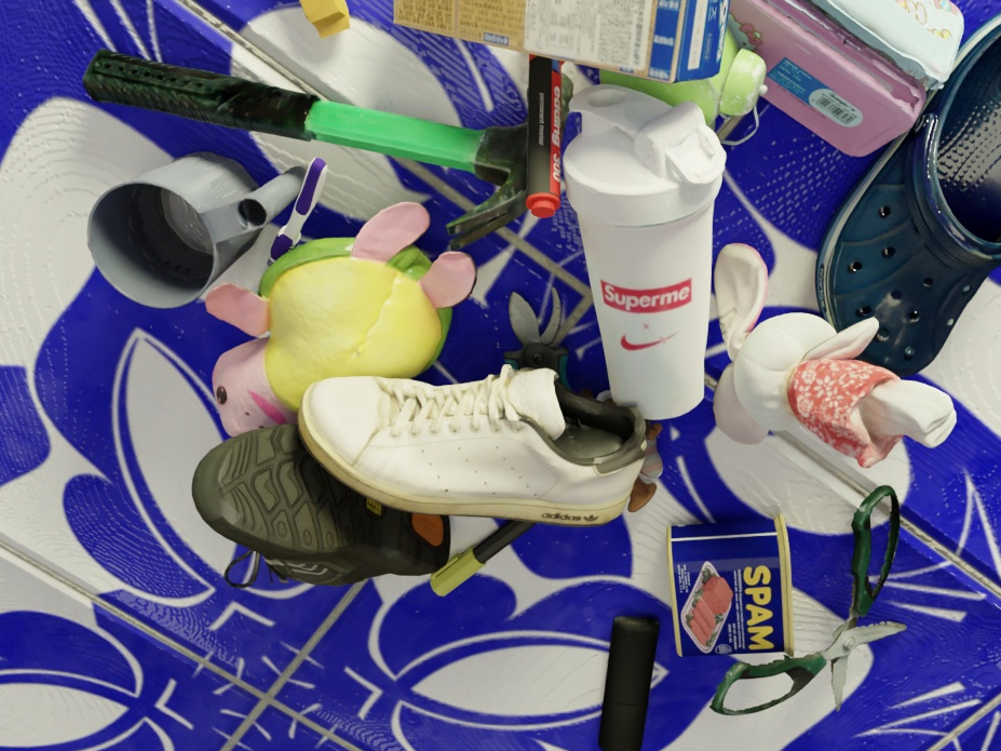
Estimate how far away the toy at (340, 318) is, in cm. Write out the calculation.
Edges: (211, 380), (475, 265)
Actual size parallel to the image plane: about 20.6 cm
Size in the image = sqrt((475 - 211)^2 + (380 - 265)^2) = 288 px
Focal length: about 990 px
Depth = focal length * actual size / size in the image = 990 * 20.6 / 288 = 70.8 cm
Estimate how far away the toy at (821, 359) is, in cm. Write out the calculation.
Edges: (714, 282), (956, 422)
Actual size parallel to the image plane: about 18.5 cm
Size in the image = sqrt((956 - 714)^2 + (422 - 282)^2) = 280 px
Depth = focal length * actual size / size in the image = 990 * 18.5 / 280 = 65.4 cm
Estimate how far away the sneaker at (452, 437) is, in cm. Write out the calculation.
Edges: (297, 426), (644, 454)
Actual size parallel to the image plane: about 23.3 cm
Size in the image = sqrt((644 - 297)^2 + (454 - 426)^2) = 348 px
Depth = focal length * actual size / size in the image = 990 * 23.3 / 348 = 66.3 cm
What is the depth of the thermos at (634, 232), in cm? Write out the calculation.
Edges: (649, 95), (619, 404)
Actual size parallel to the image plane: about 20.1 cm
Size in the image = sqrt((649 - 619)^2 + (404 - 95)^2) = 310 px
Depth = focal length * actual size / size in the image = 990 * 20.1 / 310 = 64.2 cm
